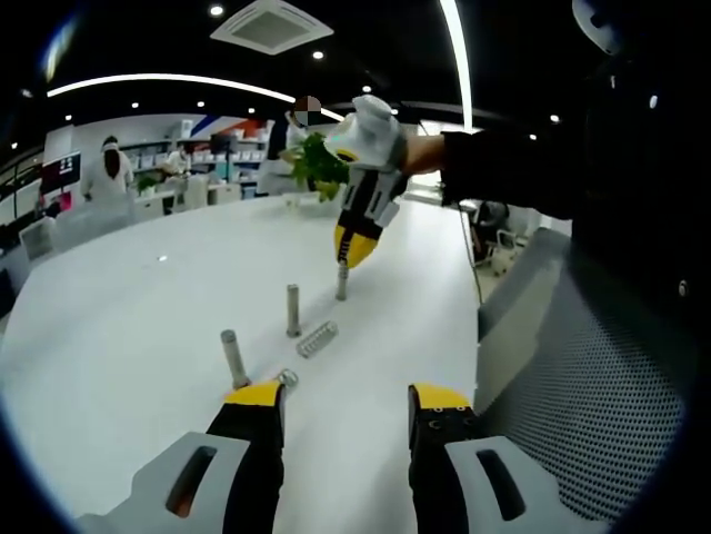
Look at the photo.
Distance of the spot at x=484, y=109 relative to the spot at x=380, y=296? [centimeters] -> About 471.9 centimeters
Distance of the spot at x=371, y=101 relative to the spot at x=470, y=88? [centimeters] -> About 422.4 centimeters
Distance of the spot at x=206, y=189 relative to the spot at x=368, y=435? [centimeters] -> About 306.1 centimeters
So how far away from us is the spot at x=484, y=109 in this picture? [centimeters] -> About 302.7 centimeters
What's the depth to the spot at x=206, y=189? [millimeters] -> About 2327 millimeters
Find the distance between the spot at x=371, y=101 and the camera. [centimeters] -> About 19.1 centimeters
